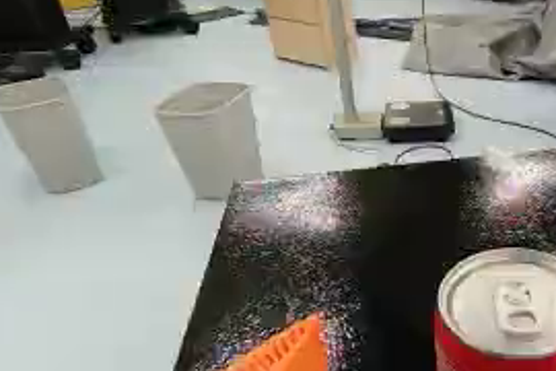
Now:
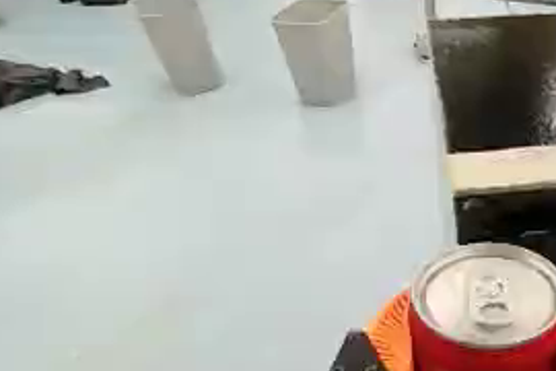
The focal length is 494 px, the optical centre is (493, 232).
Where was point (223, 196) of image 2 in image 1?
[77, 328]
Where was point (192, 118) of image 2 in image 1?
[59, 223]
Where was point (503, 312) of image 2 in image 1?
moved
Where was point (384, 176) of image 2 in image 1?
hidden
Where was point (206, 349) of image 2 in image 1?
out of view
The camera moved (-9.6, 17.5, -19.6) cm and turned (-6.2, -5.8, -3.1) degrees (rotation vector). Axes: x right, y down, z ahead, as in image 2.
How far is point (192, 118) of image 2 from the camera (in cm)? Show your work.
Same point in image 1: (59, 223)
Lens distortion: too large to triangulate
Depth ≈ 211.4 cm
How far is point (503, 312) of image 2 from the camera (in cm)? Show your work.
Same point in image 1: it moved, so can't triangulate
Depth ≈ 17.0 cm
